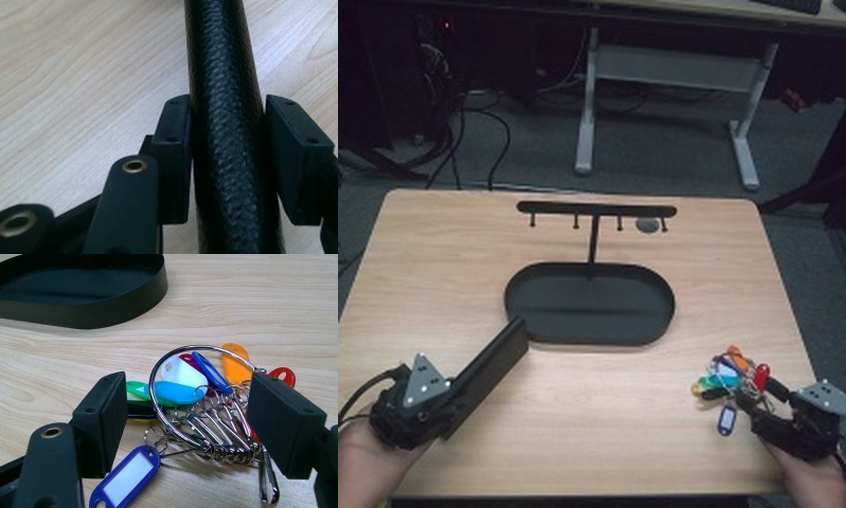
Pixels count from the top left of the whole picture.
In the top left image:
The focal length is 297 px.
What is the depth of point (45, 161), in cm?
18.1
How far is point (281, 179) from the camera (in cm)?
8.4
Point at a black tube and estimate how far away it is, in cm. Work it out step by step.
Location: (221, 75)
Edge pixels: (192, 105), (260, 101)
Apparent size = √((260 - 192)² + (105 - 101)²) = 68 px
True size ≈ 2.3 cm
Depth = focal length · true size / apparent size = 297 · 2.3 / 68 = 10.0 cm
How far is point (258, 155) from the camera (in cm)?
8.8
